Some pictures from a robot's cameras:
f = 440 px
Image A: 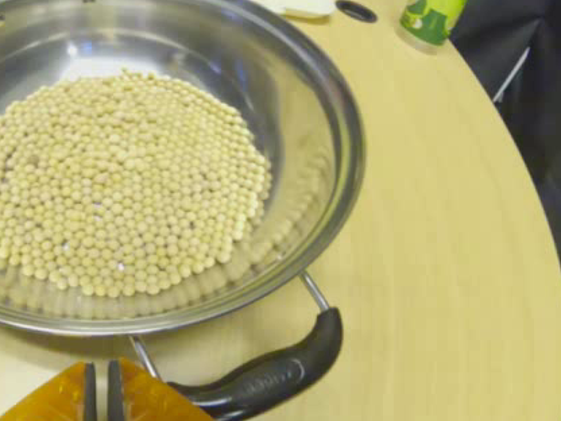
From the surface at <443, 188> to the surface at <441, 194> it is 0.9 cm.
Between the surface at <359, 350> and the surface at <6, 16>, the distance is 33.4 cm.
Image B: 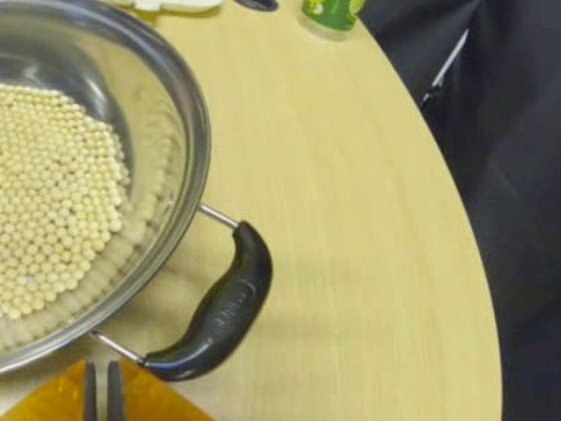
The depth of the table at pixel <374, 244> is 29.9 cm.
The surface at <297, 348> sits 23.2 cm from the camera.
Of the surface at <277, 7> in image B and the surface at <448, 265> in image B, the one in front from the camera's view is the surface at <448, 265> in image B.
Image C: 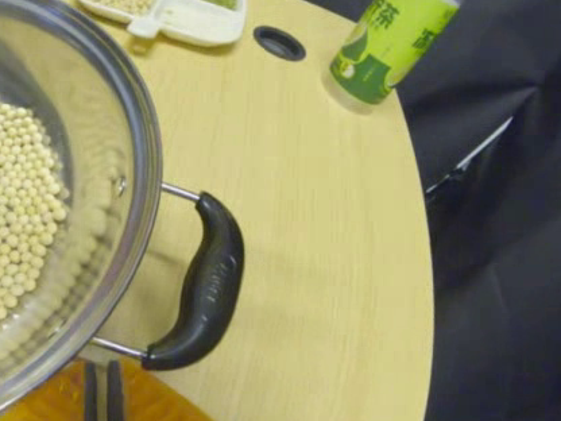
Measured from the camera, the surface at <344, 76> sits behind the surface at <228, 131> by 6.9 cm.
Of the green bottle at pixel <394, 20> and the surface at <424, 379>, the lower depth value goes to the surface at <424, 379>.
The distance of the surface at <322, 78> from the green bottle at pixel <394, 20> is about 10.6 cm.
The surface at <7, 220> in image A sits 19.9 cm from the camera.
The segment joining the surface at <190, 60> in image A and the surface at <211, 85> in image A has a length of 2.7 cm.
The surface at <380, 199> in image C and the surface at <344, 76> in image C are 12.7 cm apart.
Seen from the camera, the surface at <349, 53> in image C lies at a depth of 36.8 cm.
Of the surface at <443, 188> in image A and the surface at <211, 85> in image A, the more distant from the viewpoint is the surface at <443, 188> in image A.
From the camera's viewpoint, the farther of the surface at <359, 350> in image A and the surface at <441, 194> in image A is the surface at <441, 194> in image A.
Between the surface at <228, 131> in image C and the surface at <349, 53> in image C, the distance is 15.2 cm.
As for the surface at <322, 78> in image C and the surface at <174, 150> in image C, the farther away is the surface at <322, 78> in image C.
